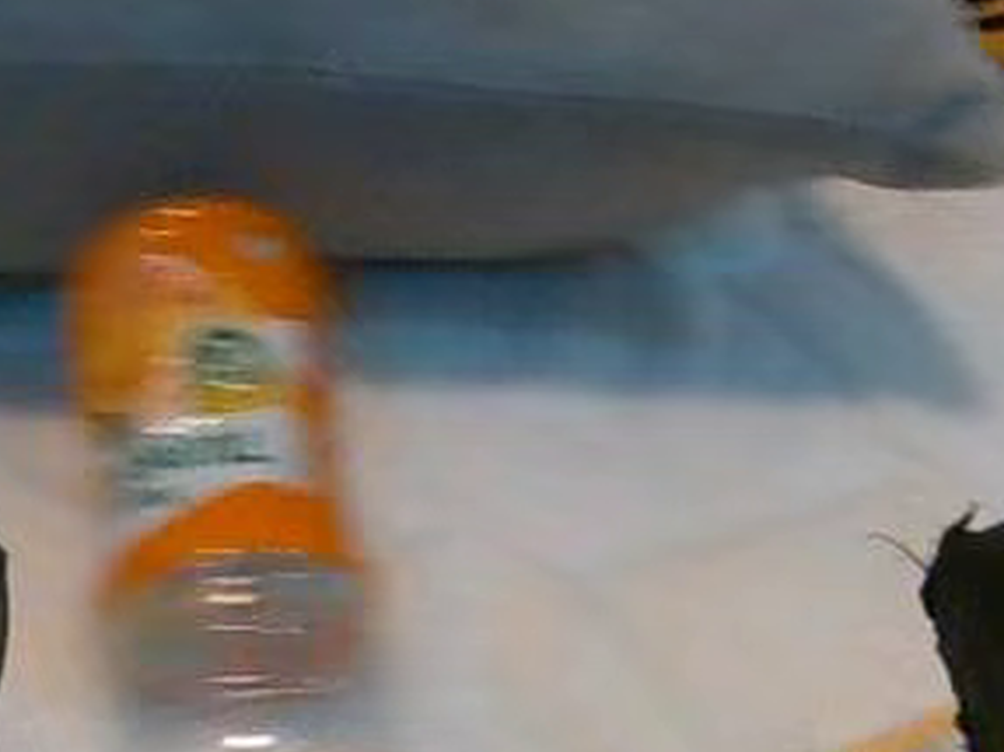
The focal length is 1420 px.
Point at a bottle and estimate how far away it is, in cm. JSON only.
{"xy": [236, 599], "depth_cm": 25.9}
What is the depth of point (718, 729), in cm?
28.4
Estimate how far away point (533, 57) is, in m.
0.283
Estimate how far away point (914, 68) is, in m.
0.304
